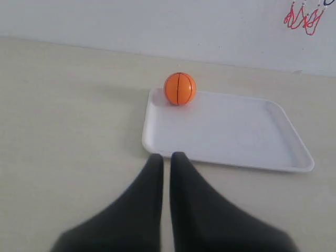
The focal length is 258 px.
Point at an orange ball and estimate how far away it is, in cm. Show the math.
Pixel: (179, 88)
Endpoints: (180, 72), (180, 105)
Span in the image = 105 − 72 = 33 px
Actual span ≈ 5.9 cm
Distance from the camera = focal length × actual span ÷ span in the image = 258 × 5.9 ÷ 33 = 46.1 cm
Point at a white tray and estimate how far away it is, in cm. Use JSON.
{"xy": [236, 135], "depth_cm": 43.5}
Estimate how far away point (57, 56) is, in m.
0.604
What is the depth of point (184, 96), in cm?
46.3
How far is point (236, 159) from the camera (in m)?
0.386
